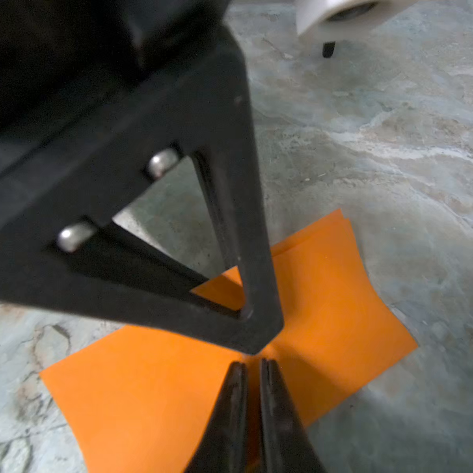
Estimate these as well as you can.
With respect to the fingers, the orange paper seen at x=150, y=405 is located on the left.
